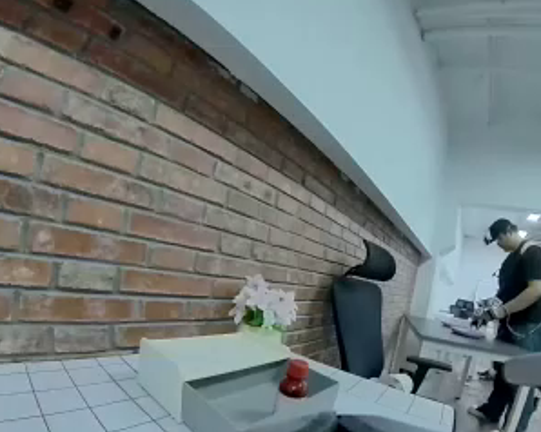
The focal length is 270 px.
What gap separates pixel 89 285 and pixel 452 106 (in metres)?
3.419

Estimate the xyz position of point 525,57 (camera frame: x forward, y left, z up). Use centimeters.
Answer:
(163.4, -199.0, 149.2)

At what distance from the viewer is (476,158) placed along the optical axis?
255.9cm

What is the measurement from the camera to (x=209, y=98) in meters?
0.695

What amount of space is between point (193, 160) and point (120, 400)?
517mm

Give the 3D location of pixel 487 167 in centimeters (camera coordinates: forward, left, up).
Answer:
(245.6, -228.4, 64.2)

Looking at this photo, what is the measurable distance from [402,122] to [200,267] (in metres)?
1.359

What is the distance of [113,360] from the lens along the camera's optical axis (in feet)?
1.575

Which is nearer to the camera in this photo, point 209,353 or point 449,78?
point 209,353

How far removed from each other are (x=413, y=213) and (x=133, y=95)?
5.790ft

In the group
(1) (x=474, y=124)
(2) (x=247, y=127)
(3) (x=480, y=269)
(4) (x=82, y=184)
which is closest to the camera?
(4) (x=82, y=184)

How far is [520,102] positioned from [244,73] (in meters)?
3.045

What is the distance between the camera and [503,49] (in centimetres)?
171.0

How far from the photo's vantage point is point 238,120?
2.522 ft

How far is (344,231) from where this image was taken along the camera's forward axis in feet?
4.134

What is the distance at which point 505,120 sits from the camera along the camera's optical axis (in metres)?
2.438

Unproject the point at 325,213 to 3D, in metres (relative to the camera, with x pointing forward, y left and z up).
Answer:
(1.126, -0.225, 0.015)

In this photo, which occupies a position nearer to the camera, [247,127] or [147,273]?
[147,273]

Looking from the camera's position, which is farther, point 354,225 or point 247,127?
point 354,225

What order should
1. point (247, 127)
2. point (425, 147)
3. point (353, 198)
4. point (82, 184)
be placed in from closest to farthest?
point (82, 184) < point (247, 127) < point (353, 198) < point (425, 147)

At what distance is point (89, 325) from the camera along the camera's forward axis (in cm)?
48.1

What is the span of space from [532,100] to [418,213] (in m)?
1.883

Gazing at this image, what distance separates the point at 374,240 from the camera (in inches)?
62.35
